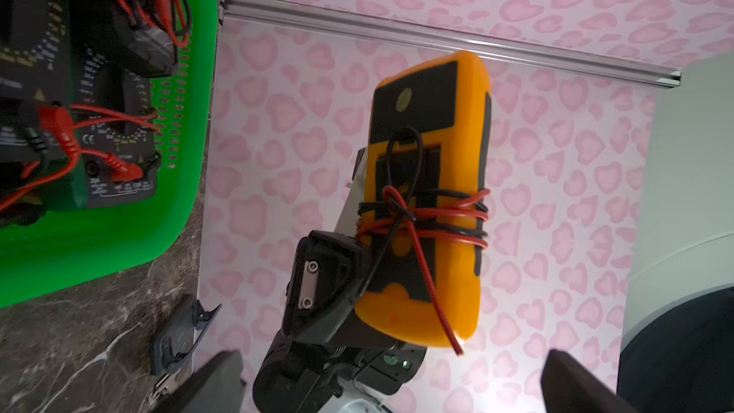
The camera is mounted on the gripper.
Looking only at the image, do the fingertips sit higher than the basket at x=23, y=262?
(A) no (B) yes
A
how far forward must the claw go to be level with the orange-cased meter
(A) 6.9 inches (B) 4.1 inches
B
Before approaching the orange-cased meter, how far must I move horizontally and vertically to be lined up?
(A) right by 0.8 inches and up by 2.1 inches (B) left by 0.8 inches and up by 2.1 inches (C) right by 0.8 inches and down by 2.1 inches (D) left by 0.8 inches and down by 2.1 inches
A
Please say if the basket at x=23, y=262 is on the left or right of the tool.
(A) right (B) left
B
